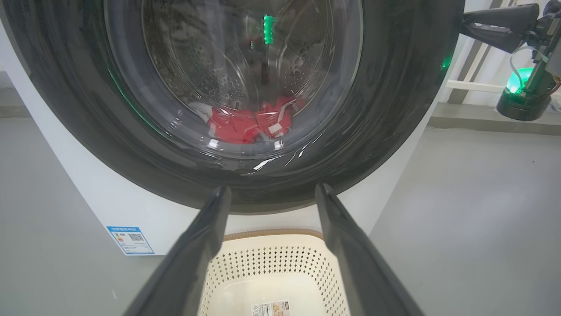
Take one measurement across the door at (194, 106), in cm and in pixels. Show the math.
Real size ≈ 45.0 cm
Endpoints: (49, 106), (429, 106)
Size in pixels = 429 - 49 = 380 px
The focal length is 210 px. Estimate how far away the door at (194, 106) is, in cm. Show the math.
Depth = focal length × real size / size in pixels = 210 × 45.0 / 380 = 24.9 cm
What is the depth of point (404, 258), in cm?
54.2
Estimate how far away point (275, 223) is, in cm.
44.5
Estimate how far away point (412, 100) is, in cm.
25.9
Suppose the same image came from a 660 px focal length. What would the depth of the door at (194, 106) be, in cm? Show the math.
Depth = focal length × real size / size in pixels = 660 × 45.0 / 380 = 78.2 cm
